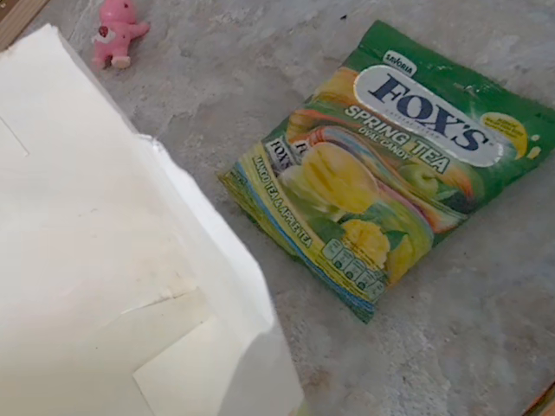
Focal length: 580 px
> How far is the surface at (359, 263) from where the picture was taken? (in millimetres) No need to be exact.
~383mm.
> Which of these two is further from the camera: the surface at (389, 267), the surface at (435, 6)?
The surface at (435, 6).
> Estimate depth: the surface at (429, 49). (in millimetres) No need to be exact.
~457mm.
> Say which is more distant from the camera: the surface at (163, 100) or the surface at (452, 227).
The surface at (163, 100).
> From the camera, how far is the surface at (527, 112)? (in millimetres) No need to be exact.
~430mm.
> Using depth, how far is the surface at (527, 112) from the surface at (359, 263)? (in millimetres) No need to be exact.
~139mm.
